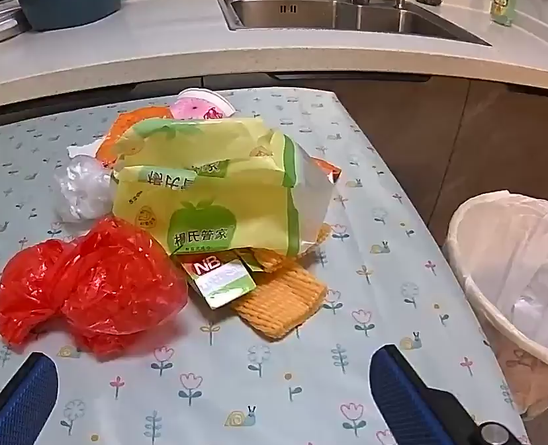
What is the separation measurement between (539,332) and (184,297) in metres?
0.508

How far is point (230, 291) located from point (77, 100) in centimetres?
47.5

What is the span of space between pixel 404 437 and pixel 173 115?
0.458m

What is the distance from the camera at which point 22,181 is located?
433 mm

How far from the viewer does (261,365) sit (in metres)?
0.268

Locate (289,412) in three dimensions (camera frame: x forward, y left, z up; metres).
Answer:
(0.243, -0.013, -0.122)

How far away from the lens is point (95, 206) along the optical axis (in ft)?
1.146

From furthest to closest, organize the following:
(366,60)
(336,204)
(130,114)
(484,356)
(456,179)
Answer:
(456,179) > (366,60) > (130,114) > (336,204) > (484,356)

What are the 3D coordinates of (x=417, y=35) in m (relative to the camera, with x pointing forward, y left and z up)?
(0.713, -0.295, 0.366)

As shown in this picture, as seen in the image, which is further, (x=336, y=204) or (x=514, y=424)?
(x=336, y=204)

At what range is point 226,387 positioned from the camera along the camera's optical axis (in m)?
0.254

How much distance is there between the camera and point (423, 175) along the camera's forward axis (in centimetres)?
83.4

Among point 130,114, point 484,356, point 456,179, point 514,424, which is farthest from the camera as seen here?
point 456,179

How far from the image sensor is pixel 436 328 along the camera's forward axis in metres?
0.294

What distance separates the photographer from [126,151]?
0.271m

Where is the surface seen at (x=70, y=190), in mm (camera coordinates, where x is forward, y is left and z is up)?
(341, 185, 31)

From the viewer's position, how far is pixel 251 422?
0.774 ft

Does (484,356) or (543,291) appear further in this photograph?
(543,291)

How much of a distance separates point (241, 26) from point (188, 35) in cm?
9.9

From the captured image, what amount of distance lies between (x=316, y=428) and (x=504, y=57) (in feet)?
2.618

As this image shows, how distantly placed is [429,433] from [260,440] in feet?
0.583

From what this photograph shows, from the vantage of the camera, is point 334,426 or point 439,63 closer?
point 334,426

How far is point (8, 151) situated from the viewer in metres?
0.493
